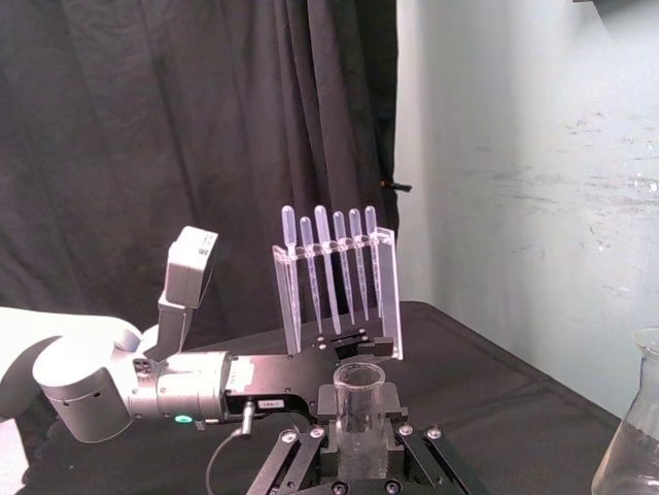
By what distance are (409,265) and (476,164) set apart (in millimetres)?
561

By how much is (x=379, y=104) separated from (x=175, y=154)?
23.44 inches

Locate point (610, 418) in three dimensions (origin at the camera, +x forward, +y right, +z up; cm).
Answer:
(42.8, 29.5, -17.5)

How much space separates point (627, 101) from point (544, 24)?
23.5 cm

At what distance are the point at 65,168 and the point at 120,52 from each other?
0.364 m

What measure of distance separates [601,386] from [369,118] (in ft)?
2.407

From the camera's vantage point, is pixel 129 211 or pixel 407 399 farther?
pixel 129 211

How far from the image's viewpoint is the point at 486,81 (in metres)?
0.928

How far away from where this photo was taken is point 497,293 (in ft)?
3.383

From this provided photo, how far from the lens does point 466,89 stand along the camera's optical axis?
1003mm

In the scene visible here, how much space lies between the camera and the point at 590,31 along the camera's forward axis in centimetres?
66.7

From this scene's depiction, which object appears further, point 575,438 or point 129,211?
point 129,211

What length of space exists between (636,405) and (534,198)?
632mm

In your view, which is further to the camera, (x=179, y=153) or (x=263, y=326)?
(x=263, y=326)

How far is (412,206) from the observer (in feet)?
4.596

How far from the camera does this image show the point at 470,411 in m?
0.470

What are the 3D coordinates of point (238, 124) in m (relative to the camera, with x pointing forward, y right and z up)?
(1.149, -0.270, 0.369)

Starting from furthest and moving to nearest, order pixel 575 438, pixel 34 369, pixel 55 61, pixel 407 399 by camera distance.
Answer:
pixel 55 61 > pixel 407 399 > pixel 575 438 > pixel 34 369

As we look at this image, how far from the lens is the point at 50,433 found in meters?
0.528

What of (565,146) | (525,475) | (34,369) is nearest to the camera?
(34,369)

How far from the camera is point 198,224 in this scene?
1215mm

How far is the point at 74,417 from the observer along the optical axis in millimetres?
326

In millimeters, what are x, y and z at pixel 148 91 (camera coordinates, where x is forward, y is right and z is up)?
(1112, -510, 450)
